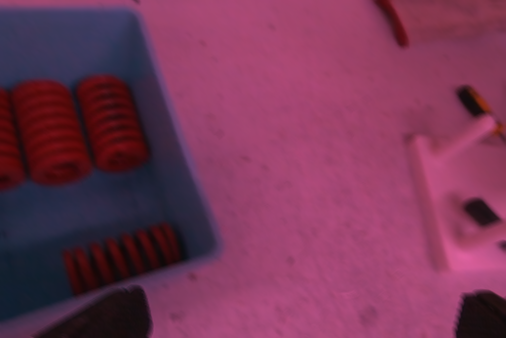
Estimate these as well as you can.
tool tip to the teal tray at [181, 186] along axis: 10.2 cm
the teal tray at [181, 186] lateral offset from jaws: left by 6.5 cm
